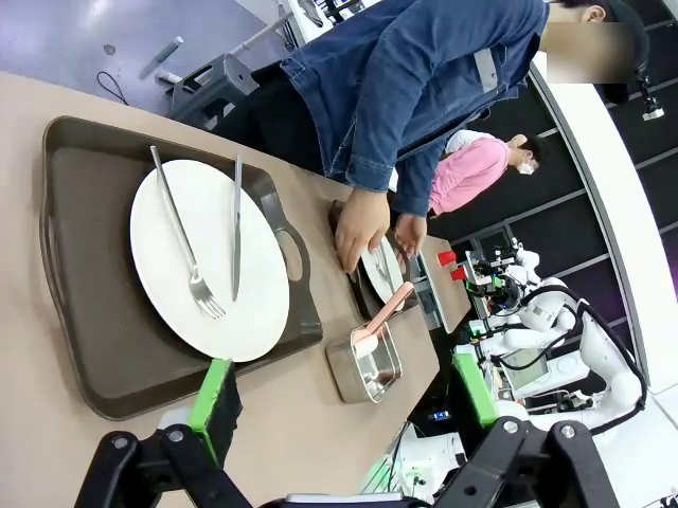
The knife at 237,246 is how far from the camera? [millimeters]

Around 486 mm.

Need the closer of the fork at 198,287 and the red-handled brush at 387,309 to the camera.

The fork, by the look of it.

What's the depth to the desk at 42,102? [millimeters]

It's about 292 mm away.

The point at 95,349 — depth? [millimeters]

I'd say 279 mm.

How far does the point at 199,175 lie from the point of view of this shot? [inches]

Somewhere near 18.2 in.

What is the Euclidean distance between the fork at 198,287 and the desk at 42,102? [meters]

They're about 0.272 m apart.

